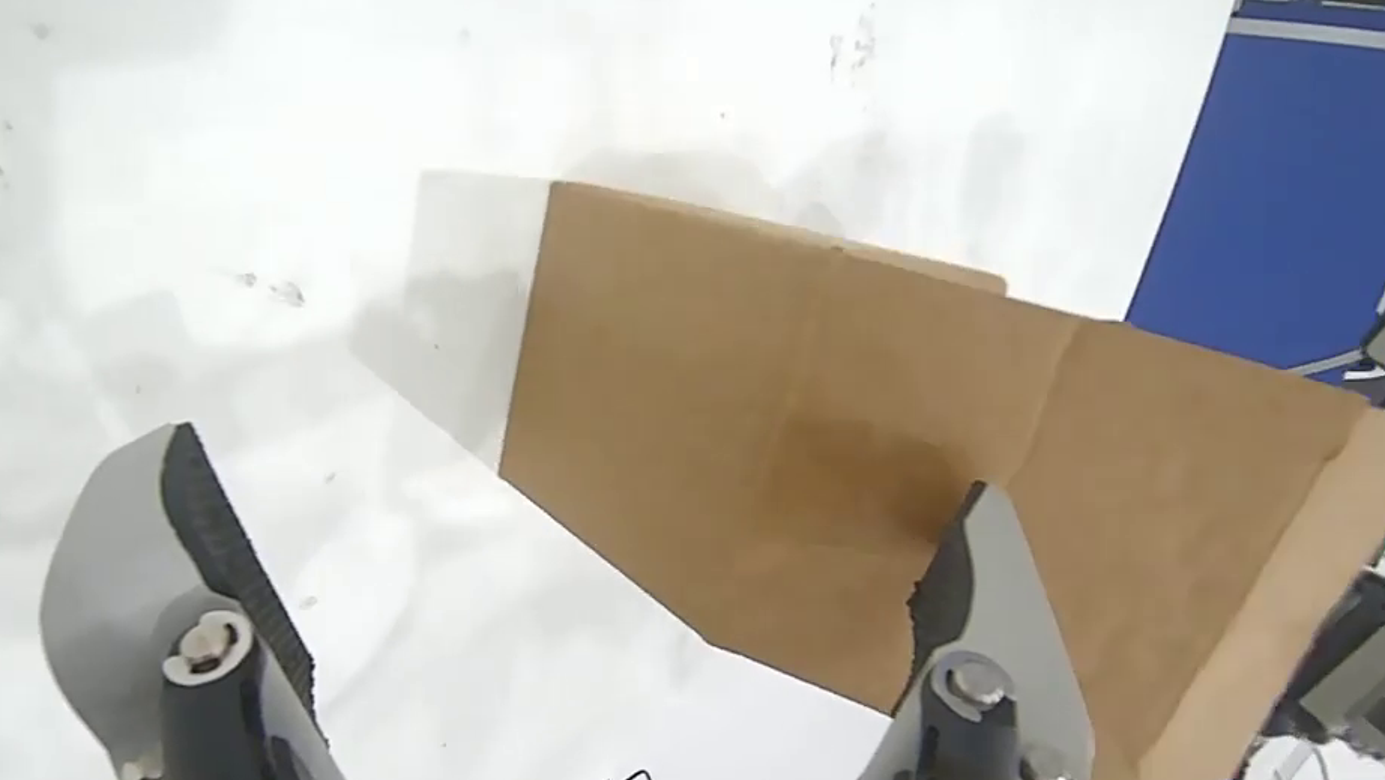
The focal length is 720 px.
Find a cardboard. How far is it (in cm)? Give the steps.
Location: (711, 367)
Edges: (868, 706), (1002, 291)
Size in pixels = sqrt((1002 - 868)^2 + (706 - 291)^2) = 436 px
Real size ≈ 8.0 cm
Depth = focal length * real size / size in pixels = 720 * 8.0 / 436 = 13.2 cm
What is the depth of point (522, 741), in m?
0.262
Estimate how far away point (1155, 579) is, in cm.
11.7
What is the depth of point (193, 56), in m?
0.117
